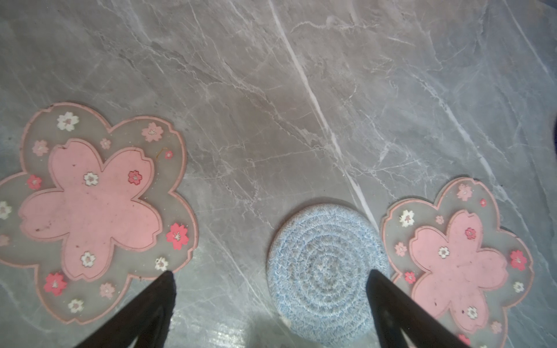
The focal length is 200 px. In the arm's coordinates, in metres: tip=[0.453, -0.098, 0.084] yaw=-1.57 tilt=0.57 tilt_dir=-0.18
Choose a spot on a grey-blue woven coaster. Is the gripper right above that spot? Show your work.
Grey-blue woven coaster: pixel (327, 249)
Spot straight below the gripper: (260, 244)
Error right in the image ≈ 0.057 m
Error up in the image ≈ -0.005 m
Image right, in the arm's axes = (cos(yaw), sin(yaw)) = (cos(-1.57), sin(-1.57)) = (0.001, -1.000)
Image up, in the arm's axes = (-sin(yaw), cos(yaw)) = (1.000, 0.001)
Move = error right · image right + error up · image up = 0.057 · (0.001, -1.000) + (-0.005) · (1.000, 0.001) = (-0.005, -0.057) m
Target = tip + move = (0.453, -0.098) + (-0.005, -0.057) = (0.448, -0.155) m
Length of the move = √((-0.005)² + (-0.057)²) = 0.057 m
Lined up (within 0.02 m)? 0.057 ≥ 0.02, so no
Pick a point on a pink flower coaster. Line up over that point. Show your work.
Pink flower coaster: pixel (97, 222)
Spot straight below the gripper: (260, 244)
Error right in the image ≈ -0.126 m
Error up in the image ≈ 0.019 m
Image right, in the arm's axes = (cos(yaw), sin(yaw)) = (cos(-1.57), sin(-1.57)) = (0.001, -1.000)
Image up, in the arm's axes = (-sin(yaw), cos(yaw)) = (1.000, 0.001)
Move = error right · image right + error up · image up = -0.126 · (0.001, -1.000) + 0.019 · (1.000, 0.001) = (0.019, 0.126) m
Target = tip + move = (0.453, -0.098) + (0.019, 0.126) = (0.472, 0.028) m
Length of the move = √(0.019² + 0.126²) = 0.127 m
Lined up before the move (within 0.02 m)? 0.127 ≥ 0.02, so no
